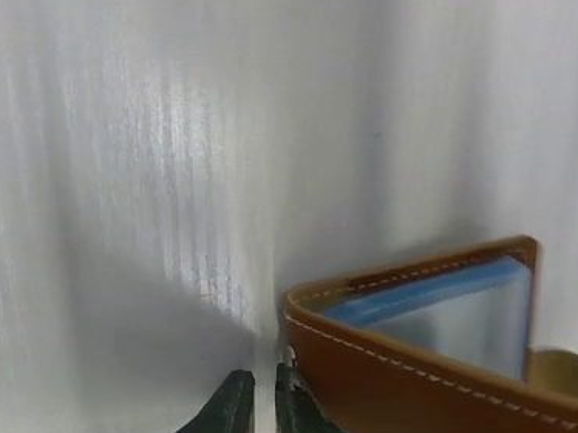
**Question:** How far does the card holder @ (461,427) lie from the point of view of this shot?
**Answer:** about 10.8cm

**Question:** My fingers vs the card holder @ (461,427): how far apart, left to right?
**Answer:** 3.6cm right

